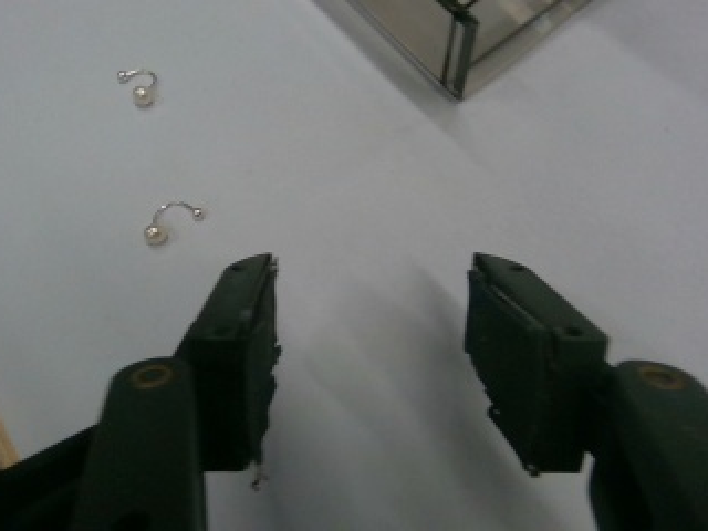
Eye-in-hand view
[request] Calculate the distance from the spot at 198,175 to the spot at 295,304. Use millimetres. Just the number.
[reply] 48
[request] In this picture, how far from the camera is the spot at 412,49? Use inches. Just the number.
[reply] 5.6
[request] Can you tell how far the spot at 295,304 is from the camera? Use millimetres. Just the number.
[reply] 126
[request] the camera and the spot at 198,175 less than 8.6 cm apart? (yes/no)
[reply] no
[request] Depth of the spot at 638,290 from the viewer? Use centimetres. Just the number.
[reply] 12.4
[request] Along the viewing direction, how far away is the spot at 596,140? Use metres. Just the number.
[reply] 0.135
